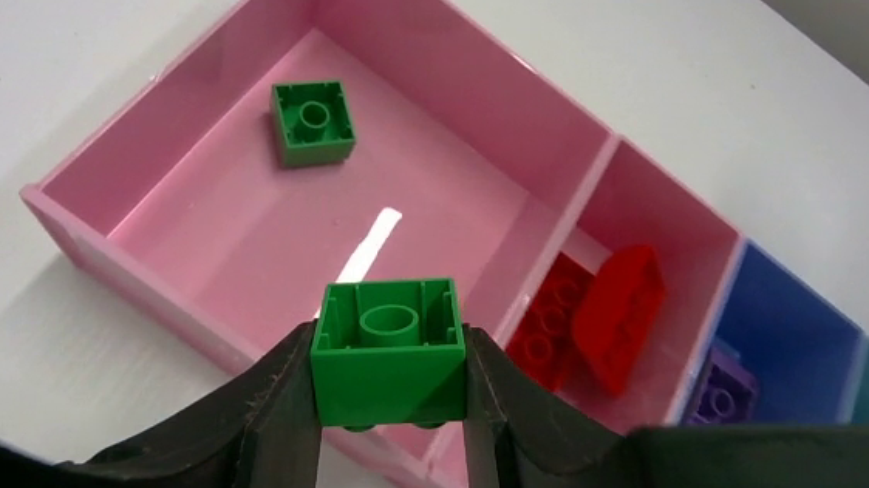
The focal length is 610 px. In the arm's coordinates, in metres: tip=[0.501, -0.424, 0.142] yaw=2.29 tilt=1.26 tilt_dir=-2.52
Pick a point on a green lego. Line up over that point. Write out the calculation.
Green lego: at (388, 348)
Where the gripper would land: (392, 338)
Offset right in the picture ≈ -0.006 m
Offset up in the picture ≈ -0.008 m
Picture right, in the arm's axes = (cos(yaw), sin(yaw)) = (cos(2.29), sin(2.29)) = (-0.659, 0.752)
Picture up, in the arm's axes = (-sin(yaw), cos(yaw)) = (-0.752, -0.659)
Move = offset right · picture right + offset up · picture up = -0.006 · (-0.659, 0.752) + (-0.008) · (-0.752, -0.659) = (0.010, 0.001) m
New position = tip + move = (0.501, -0.424) + (0.010, 0.001) = (0.511, -0.423) m
Length of the move = √(0.010² + 0.001²) = 0.010 m
Lined up before moving (within 0.02 m)? 0.010 < 0.02, so yes
